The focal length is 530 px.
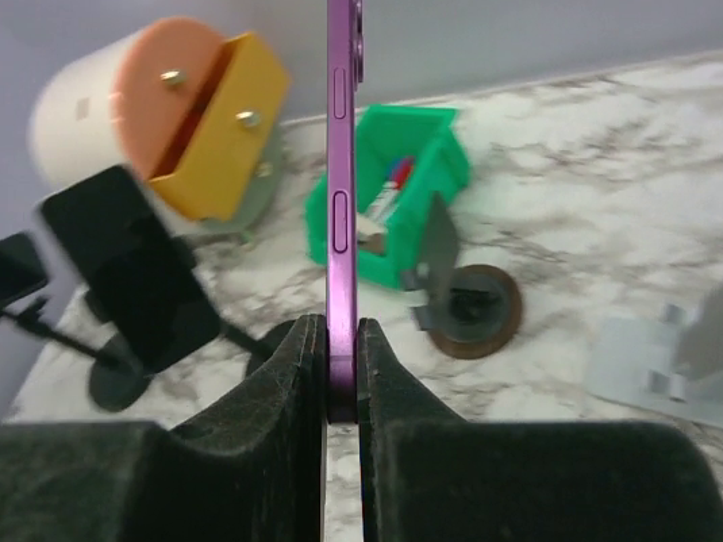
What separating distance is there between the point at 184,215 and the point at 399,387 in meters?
0.526

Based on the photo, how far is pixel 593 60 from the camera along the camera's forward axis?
56.0 centimetres

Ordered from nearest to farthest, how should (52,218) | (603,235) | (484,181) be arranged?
1. (52,218)
2. (603,235)
3. (484,181)

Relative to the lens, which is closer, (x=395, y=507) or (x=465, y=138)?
(x=395, y=507)

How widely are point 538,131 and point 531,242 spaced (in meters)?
0.140

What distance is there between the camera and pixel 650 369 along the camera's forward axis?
1.267 ft

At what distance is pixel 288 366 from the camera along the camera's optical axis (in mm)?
102

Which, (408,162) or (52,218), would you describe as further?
(408,162)

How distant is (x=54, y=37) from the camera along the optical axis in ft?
2.575

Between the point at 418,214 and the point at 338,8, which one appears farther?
the point at 418,214

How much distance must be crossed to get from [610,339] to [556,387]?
5.6 centimetres

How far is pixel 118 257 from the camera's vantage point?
372mm

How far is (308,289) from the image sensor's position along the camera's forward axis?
1.957 ft

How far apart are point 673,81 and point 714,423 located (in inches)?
13.14

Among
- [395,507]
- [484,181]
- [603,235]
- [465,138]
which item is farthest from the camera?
[465,138]

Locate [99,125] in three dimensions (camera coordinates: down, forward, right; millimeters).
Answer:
(-146, 522, -262)

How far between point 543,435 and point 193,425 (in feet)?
0.185

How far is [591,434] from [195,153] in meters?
0.543

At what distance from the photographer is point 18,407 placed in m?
0.751

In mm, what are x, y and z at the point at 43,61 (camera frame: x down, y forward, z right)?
(-339, 843, -515)

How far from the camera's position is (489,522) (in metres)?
0.030

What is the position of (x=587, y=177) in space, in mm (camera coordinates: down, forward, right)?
(-89, 499, 215)

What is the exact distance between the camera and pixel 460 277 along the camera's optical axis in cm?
45.3
